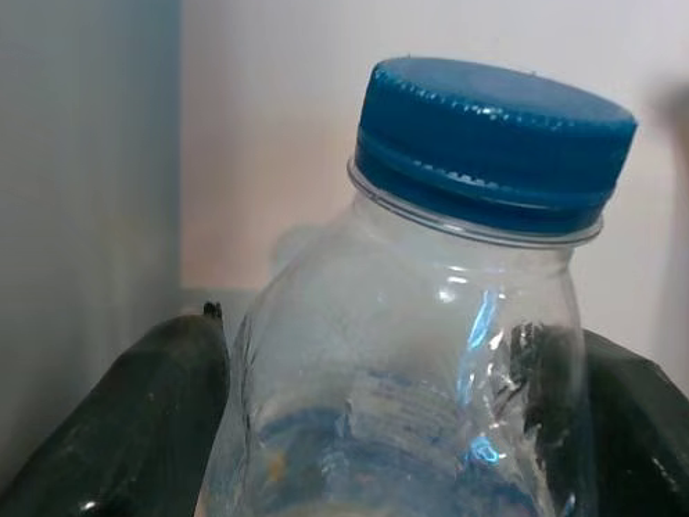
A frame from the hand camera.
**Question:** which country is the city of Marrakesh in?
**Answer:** Morocco

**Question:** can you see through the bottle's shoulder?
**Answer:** Yes, the plastic there is clear.

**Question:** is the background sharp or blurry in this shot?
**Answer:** It's blurry, with soft, out-of-focus surfaces behind the main subject.

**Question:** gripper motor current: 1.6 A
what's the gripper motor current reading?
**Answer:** The gripper motor current is 1.6 A.

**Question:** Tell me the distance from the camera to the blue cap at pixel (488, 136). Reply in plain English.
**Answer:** About 2.4 in from the camera.

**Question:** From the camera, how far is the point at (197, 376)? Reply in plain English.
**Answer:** Around 3.0 in.

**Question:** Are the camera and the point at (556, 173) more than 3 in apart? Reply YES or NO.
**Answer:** NO.

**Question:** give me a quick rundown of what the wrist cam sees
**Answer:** A clear plastic bottle with a blue screw cap is close to the camera, leaning a bit to the right. Dark gripper fingers sit on either side of it, and behind it are plain, blurry pale and grey-blue surfaces.

